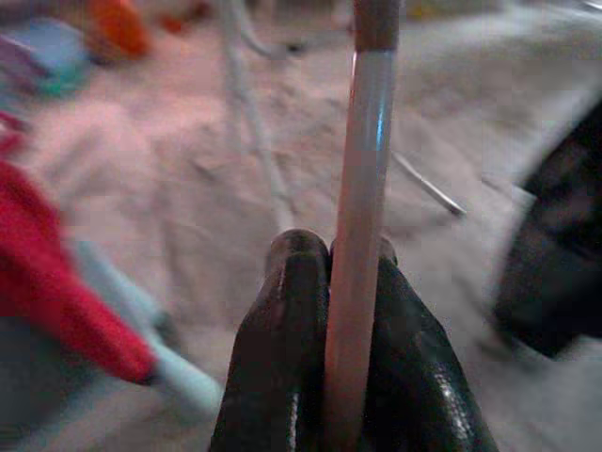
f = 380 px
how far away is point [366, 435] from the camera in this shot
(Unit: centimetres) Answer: Depth: 5.7 centimetres.
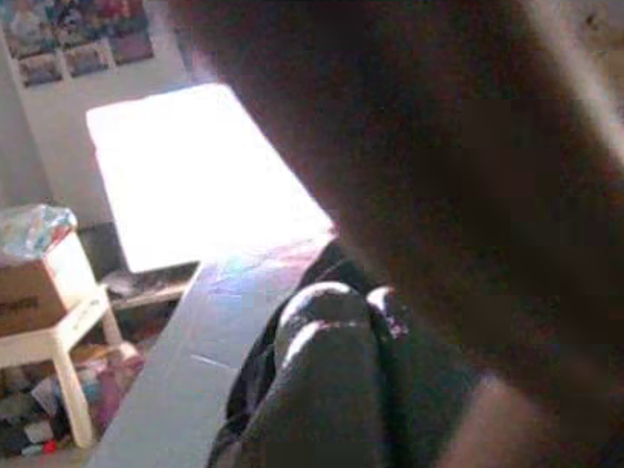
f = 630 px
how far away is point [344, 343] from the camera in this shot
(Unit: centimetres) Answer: Depth: 7.1 centimetres.
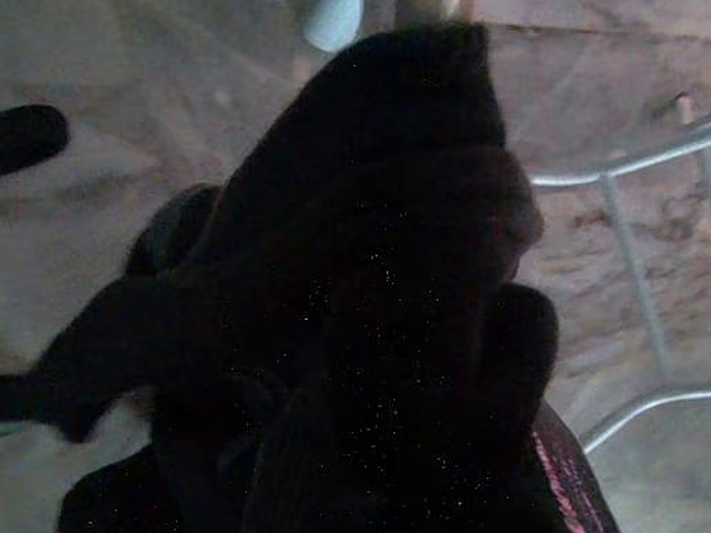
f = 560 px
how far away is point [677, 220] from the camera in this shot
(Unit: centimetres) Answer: Depth: 103.2 centimetres.
